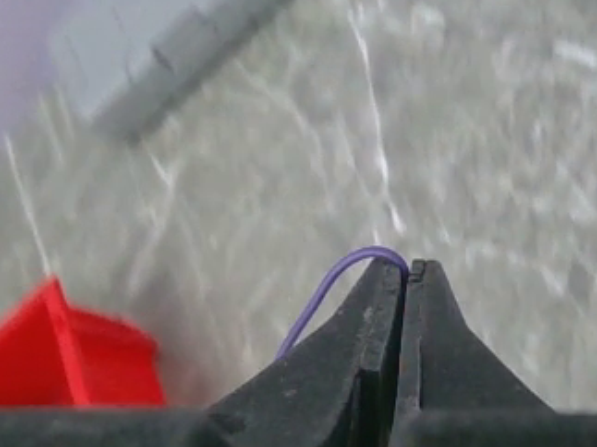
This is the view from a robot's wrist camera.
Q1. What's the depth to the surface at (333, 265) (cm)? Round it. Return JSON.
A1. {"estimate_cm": 49}

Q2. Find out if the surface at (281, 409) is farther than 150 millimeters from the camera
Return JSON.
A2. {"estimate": false}

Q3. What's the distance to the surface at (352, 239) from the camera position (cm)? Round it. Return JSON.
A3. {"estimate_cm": 49}

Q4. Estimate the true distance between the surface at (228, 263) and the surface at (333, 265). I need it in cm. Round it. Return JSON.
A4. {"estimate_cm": 8}

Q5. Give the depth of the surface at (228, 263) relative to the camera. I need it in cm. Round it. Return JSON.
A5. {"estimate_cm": 54}

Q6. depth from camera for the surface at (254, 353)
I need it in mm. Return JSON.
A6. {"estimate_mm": 501}

